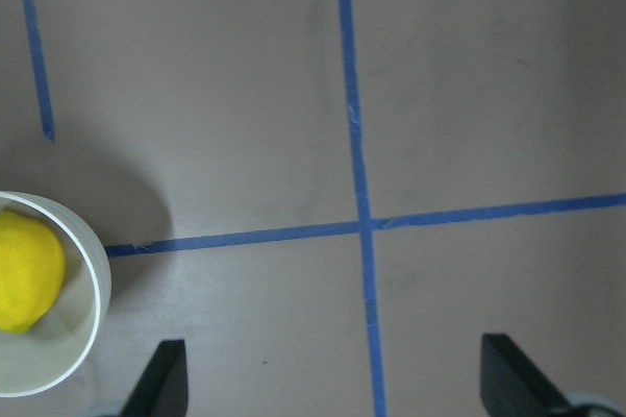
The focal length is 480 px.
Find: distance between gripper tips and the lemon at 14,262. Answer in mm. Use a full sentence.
The separation between the fingertips and the lemon at 14,262 measures 290 mm.
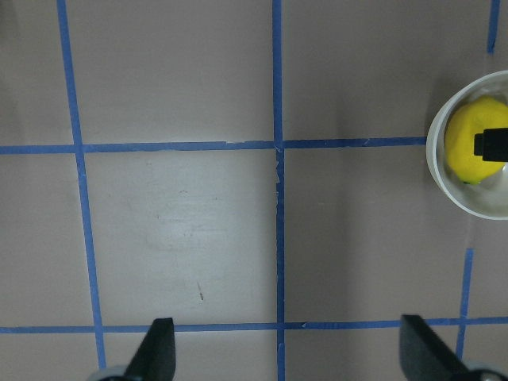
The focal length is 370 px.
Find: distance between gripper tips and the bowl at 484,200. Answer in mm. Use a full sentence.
The separation between the fingertips and the bowl at 484,200 measures 389 mm.
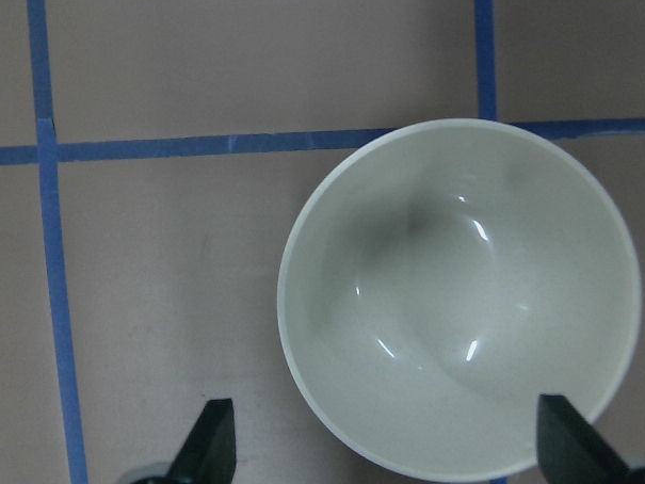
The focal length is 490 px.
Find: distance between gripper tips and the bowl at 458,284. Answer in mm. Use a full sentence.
The separation between the fingertips and the bowl at 458,284 measures 124 mm.
